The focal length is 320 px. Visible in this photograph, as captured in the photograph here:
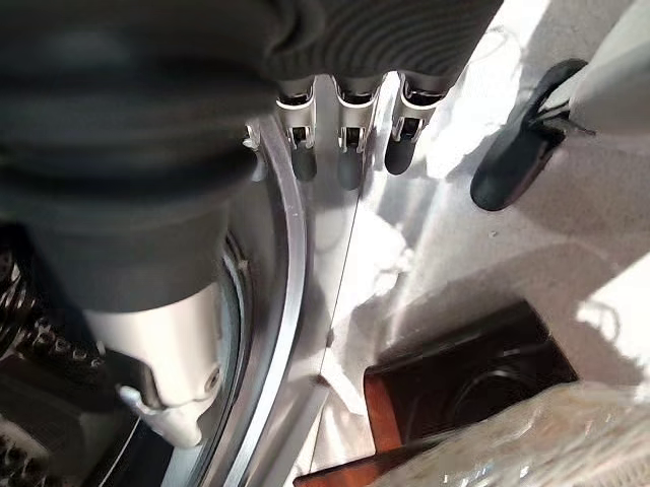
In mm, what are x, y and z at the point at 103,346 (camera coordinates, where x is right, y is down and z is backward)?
(-47, 20, -73)

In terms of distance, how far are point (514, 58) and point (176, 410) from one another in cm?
55.2

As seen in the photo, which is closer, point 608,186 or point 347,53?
point 347,53

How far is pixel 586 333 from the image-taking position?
484mm

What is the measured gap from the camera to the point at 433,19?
61 millimetres

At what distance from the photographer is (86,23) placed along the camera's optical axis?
3.8 cm

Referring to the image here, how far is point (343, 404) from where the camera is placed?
2.163 feet

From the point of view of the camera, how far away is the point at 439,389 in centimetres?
50.8

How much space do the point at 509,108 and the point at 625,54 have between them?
252 mm

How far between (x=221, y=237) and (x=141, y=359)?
0.113ft

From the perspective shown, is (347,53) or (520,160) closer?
(347,53)

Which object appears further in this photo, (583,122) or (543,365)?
(543,365)

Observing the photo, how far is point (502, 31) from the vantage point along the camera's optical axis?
42.0 centimetres

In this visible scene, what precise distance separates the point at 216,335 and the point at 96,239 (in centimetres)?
4.1

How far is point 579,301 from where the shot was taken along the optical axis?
0.48m

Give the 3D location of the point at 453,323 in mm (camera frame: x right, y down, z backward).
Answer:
(240, 107, -535)

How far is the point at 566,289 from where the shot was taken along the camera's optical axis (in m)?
0.48
